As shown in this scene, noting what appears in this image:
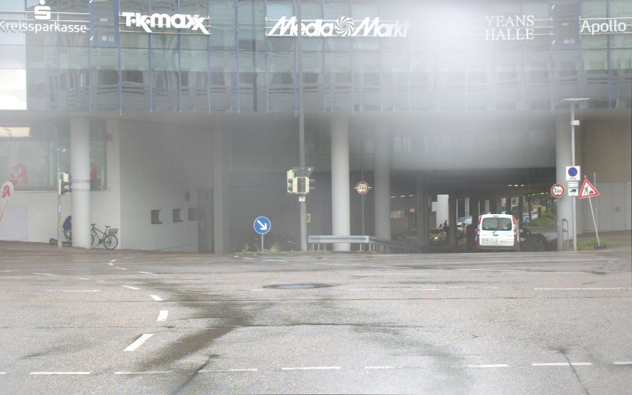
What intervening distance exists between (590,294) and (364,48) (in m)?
30.8

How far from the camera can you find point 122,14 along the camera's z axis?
47.6 m

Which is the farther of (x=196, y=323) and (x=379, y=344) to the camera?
(x=196, y=323)

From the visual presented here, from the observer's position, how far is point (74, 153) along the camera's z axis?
145 feet

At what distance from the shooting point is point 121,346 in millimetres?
11774

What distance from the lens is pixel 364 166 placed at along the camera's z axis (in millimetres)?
58747

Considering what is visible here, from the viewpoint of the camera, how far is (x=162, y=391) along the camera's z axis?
8.57 meters

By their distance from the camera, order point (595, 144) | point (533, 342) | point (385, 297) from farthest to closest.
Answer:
point (595, 144)
point (385, 297)
point (533, 342)

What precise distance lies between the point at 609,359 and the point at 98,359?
4.68 metres

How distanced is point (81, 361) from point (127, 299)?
24.3ft

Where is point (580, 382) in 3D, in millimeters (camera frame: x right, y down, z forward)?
(2118, 1490, 8952)

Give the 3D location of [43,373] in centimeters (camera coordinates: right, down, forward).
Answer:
(-231, 153, 962)

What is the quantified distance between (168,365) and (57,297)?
867 cm

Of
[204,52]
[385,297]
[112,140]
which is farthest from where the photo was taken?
[112,140]

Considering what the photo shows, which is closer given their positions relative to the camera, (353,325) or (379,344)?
(379,344)

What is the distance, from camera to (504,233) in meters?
46.6

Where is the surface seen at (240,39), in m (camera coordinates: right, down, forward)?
(-3.01, -6.29, 46.25)

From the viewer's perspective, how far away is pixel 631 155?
179ft

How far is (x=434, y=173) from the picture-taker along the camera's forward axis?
219ft

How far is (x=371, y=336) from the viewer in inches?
474

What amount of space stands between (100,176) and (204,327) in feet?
115

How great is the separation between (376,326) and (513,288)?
6037mm

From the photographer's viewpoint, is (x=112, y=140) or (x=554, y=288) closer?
(x=554, y=288)
